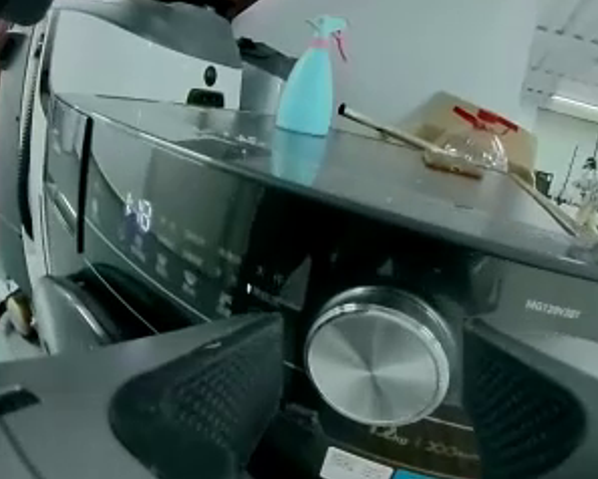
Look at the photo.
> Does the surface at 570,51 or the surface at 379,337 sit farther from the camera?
The surface at 570,51
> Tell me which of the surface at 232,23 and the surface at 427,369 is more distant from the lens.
The surface at 232,23
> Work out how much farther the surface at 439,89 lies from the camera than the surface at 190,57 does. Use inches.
28.2 inches
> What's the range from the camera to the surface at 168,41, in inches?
23.5 inches
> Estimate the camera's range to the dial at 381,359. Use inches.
4.8 inches
